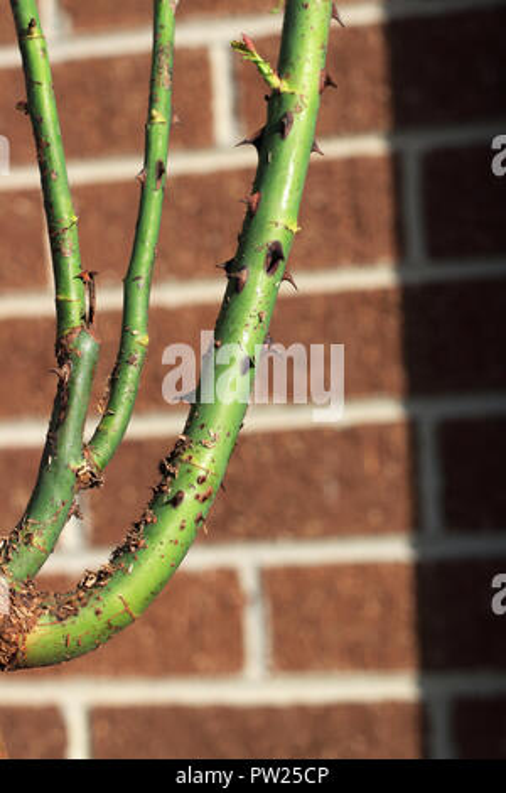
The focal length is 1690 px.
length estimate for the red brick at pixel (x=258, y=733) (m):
0.198
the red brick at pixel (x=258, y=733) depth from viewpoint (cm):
102.5
